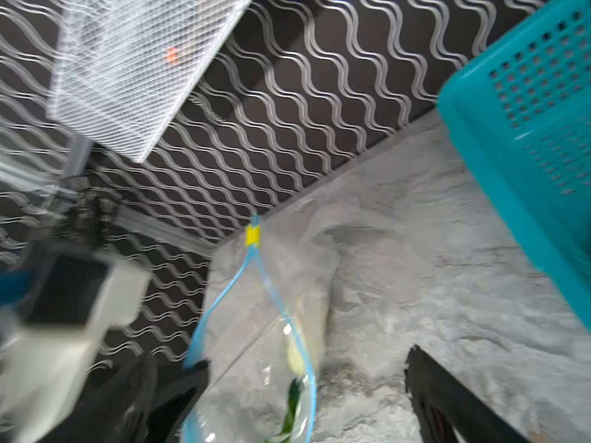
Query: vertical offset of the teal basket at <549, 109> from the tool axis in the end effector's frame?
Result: I'd say 6.5 cm up.
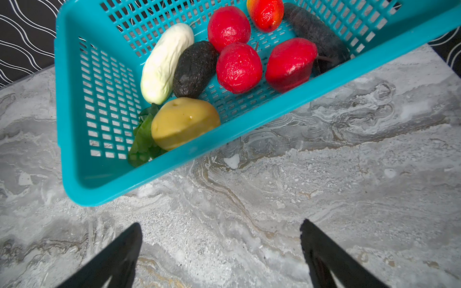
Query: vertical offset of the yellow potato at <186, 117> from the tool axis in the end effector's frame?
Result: I'd say 2.6 cm up.
